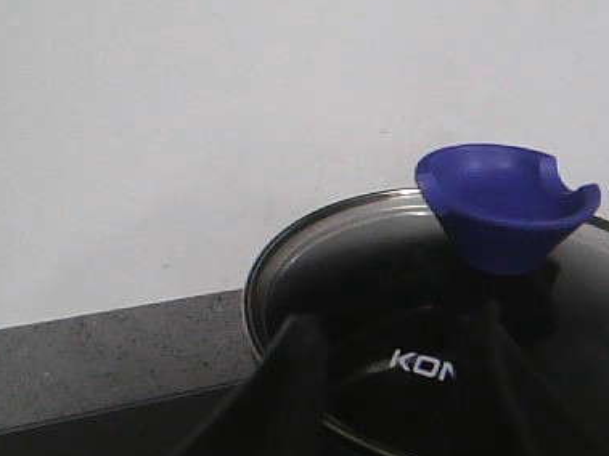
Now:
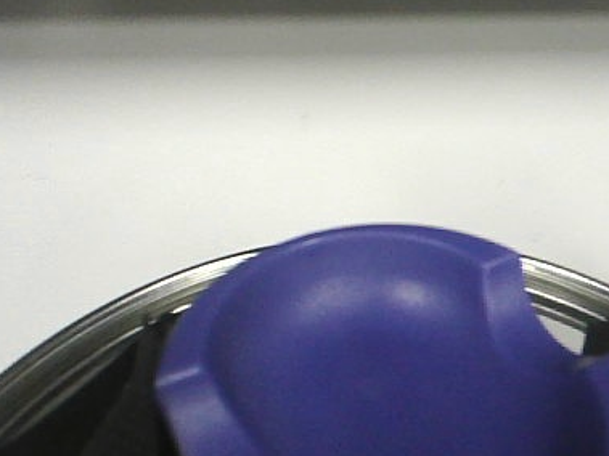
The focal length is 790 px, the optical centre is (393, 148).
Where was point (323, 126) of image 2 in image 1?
out of view
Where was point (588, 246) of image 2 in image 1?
[295, 68]
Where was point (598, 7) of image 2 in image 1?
out of view
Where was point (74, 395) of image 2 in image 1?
on the gripper
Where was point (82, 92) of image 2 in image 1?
out of view
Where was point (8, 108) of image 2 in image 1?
out of view
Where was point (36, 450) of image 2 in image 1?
on the gripper
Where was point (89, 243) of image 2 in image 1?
out of view
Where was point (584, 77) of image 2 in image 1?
out of view
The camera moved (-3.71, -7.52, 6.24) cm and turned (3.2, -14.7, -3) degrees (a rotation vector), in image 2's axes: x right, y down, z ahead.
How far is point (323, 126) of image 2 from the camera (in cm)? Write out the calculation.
In image 1: out of view, so can't triangulate
Depth: about 38.6 cm
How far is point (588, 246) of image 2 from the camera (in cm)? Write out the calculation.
In image 1: (295, 68)
Lens distortion: small
With the camera's turn undone = (295, 68) rotated by (-3.2, 14.7, 3) degrees = (502, 113)
Parallax in y = 113 - 246 = -133 px
Pixels from centre = 113 - 148 = -35 px
Depth = (focal length * move down - pixels from centre * move ahead) / parallax = (790 * (-7.52) - (-35) * 6.24) / (-133) = (-5940.8 - (-218.4)) / (-133) = -5722.4 / (-133) = 43.0 cm
